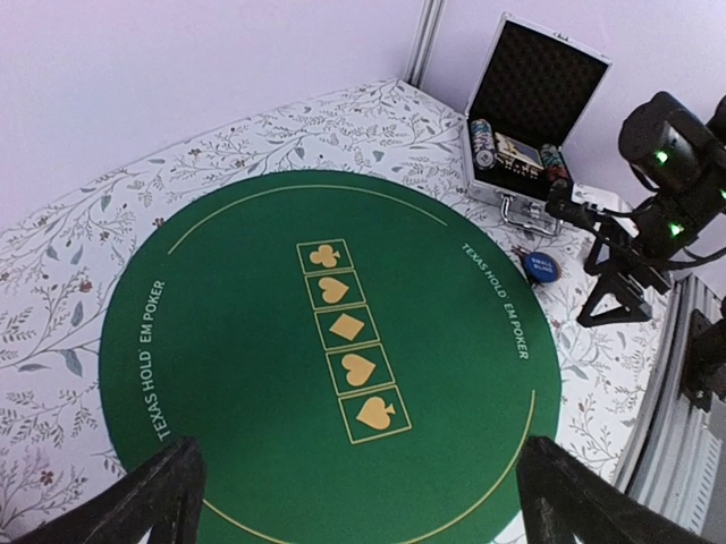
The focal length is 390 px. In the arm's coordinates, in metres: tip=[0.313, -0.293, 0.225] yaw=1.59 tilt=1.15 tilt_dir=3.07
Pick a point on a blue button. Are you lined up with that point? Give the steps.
Blue button: at (540, 266)
Where the gripper would land if lowered straight down: (304, 510)
Gap right in the picture ~ 0.271 m
Gap up in the picture ~ 0.273 m
Picture right, in the arm's axes = (cos(yaw), sin(yaw)) = (cos(1.59), sin(1.59)) = (-0.019, 1.000)
Picture up, in the arm's axes = (-sin(yaw), cos(yaw)) = (-1.000, -0.019)
Move = gap right * picture right + gap up * picture up = 0.271 * (-0.019, 1.000) + 0.273 * (-1.000, -0.019) = (-0.278, 0.266) m
Target = tip + move = (0.313, -0.293) + (-0.278, 0.266) = (0.035, -0.027) m
Distance to move = sqrt((-0.278)**2 + 0.266**2) = 0.385 m
Lined up (within 0.02 m)? 0.385 >= 0.02, so no
